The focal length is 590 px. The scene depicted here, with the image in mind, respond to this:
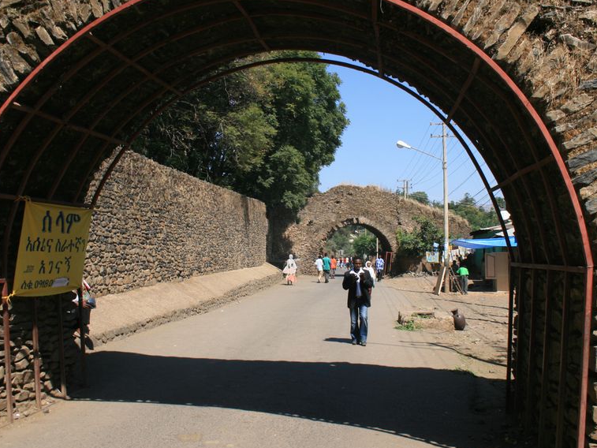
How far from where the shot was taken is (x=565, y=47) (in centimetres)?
485

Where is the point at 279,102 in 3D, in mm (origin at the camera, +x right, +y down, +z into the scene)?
(-1099, -7069, 34073)

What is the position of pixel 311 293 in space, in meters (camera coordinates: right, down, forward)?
(0.56, 3.07, 26.42)

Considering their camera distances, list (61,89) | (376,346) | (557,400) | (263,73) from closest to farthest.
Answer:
1. (557,400)
2. (61,89)
3. (376,346)
4. (263,73)

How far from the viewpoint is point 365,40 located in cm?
684

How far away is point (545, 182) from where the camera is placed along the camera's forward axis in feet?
17.9

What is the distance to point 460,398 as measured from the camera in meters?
8.14

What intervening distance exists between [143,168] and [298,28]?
33.1ft

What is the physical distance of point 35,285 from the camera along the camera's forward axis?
750 cm

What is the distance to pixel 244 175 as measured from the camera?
34619mm

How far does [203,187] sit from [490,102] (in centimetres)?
1713

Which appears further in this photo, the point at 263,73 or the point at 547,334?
the point at 263,73

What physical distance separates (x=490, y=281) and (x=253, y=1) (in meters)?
28.3

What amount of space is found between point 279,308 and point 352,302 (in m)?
7.49

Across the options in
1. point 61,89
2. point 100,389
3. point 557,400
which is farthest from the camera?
point 100,389

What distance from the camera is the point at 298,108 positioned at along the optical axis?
114 ft

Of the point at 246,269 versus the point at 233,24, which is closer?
the point at 233,24

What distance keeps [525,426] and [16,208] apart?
6.38 meters

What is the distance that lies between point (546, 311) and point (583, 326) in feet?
4.15

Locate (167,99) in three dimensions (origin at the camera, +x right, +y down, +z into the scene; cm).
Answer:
(-189, -180, 851)

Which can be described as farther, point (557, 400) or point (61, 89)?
point (61, 89)

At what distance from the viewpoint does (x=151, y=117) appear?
337 inches

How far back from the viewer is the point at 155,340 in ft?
41.1
